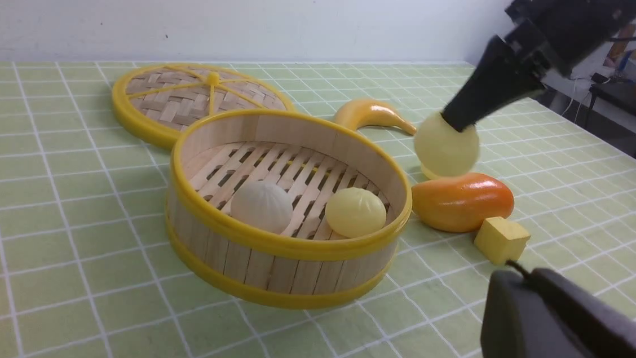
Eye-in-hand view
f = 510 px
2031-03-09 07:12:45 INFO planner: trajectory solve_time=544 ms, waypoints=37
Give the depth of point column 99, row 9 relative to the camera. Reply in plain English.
It's 66.2 centimeters away.
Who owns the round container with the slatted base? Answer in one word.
Unknown
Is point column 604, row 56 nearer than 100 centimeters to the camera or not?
No.
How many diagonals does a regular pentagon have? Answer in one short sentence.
A regular pentagon has five diagonals.
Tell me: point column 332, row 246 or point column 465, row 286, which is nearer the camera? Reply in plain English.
Point column 332, row 246, I think.
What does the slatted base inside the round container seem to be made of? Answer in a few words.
Wood or bamboo strips
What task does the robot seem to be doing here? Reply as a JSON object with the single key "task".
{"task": "moving pale round items into or out of a steamer basket"}
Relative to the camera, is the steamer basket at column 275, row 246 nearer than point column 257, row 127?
Yes.
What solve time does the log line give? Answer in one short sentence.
The solve time was 544 ms.
